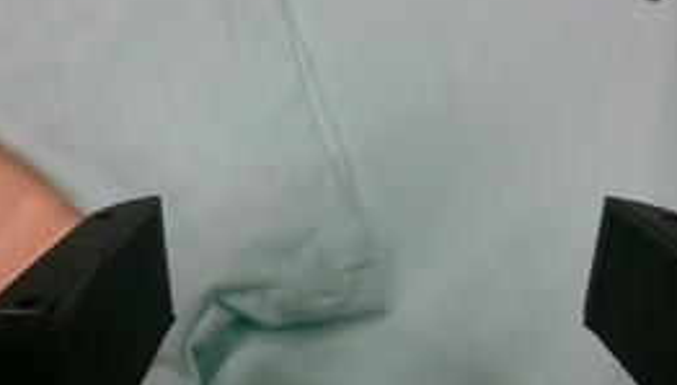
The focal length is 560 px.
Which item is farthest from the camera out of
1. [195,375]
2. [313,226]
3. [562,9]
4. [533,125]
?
[562,9]

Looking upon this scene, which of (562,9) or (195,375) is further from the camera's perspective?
(562,9)

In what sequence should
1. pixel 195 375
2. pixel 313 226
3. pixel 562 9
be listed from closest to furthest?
1. pixel 195 375
2. pixel 313 226
3. pixel 562 9

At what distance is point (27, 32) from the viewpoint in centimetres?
17.8

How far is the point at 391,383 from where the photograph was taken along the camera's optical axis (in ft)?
0.414

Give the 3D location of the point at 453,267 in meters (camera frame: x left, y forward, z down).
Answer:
(-0.029, 0.142, 0.019)

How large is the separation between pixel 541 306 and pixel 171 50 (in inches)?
5.15

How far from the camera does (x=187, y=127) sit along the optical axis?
16.1 centimetres

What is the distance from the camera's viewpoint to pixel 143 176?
6.00 inches

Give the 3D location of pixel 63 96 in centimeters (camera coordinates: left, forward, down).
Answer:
(8.1, 16.5, -2.8)

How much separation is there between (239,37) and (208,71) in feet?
0.055

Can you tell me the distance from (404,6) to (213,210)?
96 mm

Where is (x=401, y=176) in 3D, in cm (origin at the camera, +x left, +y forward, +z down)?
(-1.7, 15.5, -0.4)

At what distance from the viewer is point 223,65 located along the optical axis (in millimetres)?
174

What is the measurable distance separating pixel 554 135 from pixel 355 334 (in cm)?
8.4

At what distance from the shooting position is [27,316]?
0.065 m

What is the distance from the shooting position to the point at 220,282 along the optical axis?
13.7 centimetres

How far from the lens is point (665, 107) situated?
6.78 inches

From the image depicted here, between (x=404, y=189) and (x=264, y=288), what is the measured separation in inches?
1.83

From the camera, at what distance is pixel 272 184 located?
152mm

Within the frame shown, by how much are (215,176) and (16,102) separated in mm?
65

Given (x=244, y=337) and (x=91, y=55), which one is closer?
(x=244, y=337)

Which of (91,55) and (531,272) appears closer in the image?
(531,272)
